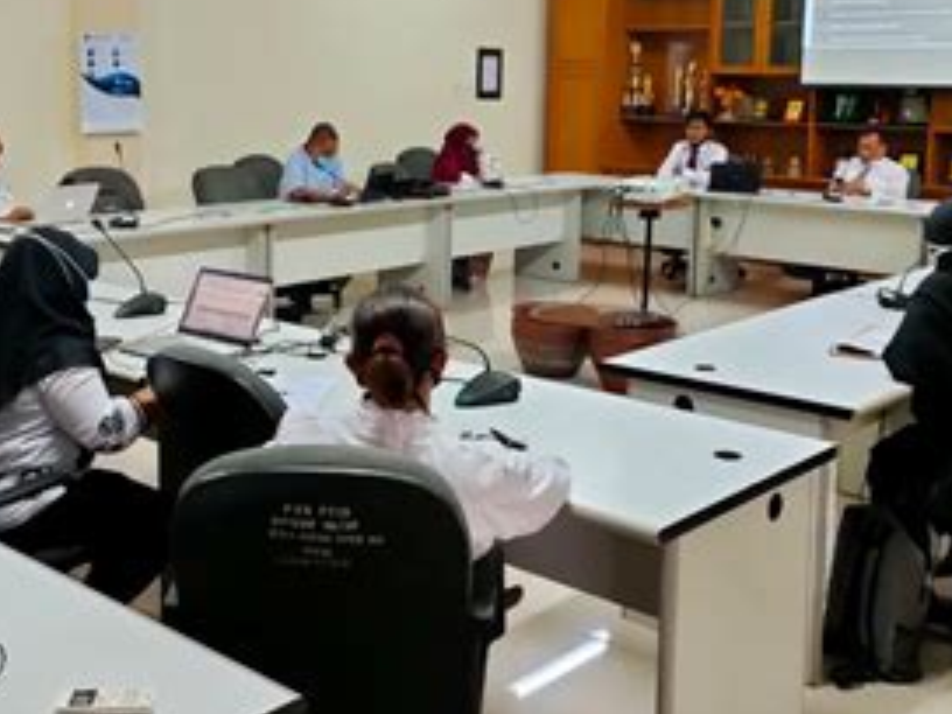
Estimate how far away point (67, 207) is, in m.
5.242
